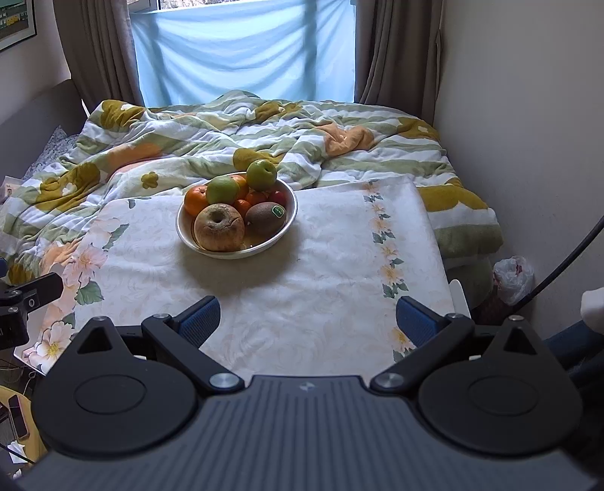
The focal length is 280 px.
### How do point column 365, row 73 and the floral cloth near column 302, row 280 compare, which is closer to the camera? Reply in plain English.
The floral cloth near column 302, row 280 is nearer.

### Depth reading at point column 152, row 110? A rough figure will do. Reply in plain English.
49 inches, roughly.

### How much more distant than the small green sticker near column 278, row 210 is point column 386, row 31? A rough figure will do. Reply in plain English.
It's 26 inches deeper.

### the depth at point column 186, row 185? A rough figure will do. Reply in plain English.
It's 33 inches away.

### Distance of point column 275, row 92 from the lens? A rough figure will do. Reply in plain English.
About 58 inches from the camera.

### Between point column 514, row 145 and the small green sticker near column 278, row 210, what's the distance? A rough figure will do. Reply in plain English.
The distance is about 32 inches.

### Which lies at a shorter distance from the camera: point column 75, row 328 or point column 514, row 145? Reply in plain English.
It's point column 75, row 328.

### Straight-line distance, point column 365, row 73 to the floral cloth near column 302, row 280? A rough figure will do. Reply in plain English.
roughly 52 inches

